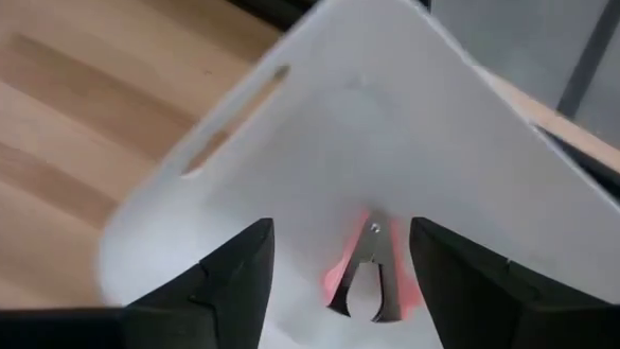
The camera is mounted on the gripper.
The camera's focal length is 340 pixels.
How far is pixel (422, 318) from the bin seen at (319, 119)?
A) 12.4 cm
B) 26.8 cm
A
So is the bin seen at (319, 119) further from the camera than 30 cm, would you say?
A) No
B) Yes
A
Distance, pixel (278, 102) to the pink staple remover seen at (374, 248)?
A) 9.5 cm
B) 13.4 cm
A
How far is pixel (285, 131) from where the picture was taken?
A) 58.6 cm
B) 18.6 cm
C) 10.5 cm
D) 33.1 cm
B
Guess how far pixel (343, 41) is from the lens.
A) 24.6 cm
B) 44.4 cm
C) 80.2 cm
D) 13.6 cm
D
